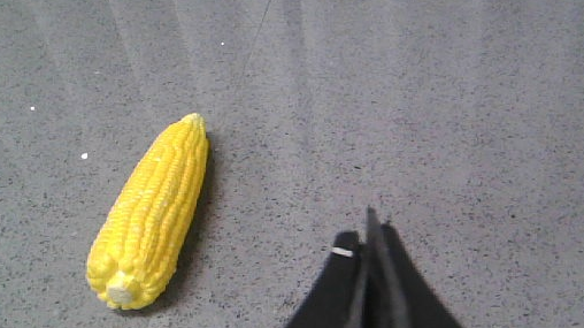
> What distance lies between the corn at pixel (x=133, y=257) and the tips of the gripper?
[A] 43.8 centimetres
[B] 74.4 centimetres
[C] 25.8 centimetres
C
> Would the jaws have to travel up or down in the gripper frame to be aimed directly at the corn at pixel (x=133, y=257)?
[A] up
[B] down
B
